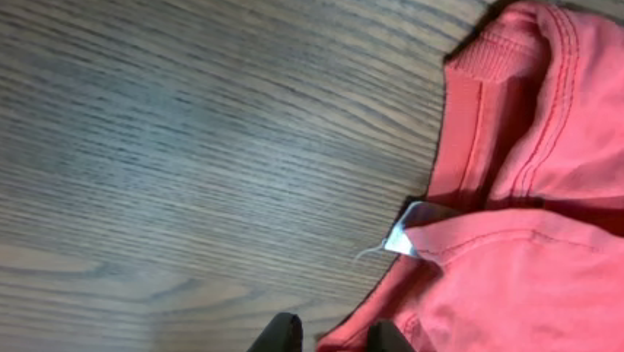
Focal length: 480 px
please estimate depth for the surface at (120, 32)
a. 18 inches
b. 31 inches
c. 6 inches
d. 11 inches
c.
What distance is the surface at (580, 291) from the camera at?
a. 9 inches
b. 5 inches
a.
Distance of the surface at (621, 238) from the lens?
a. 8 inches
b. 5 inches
a.
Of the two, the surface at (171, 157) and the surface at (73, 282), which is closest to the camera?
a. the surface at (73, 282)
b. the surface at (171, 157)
b.
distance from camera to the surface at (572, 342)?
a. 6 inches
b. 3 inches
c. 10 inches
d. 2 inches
c.
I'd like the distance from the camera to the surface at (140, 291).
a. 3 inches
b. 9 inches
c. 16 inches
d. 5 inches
b.
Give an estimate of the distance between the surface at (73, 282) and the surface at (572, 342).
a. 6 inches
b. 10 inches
b.
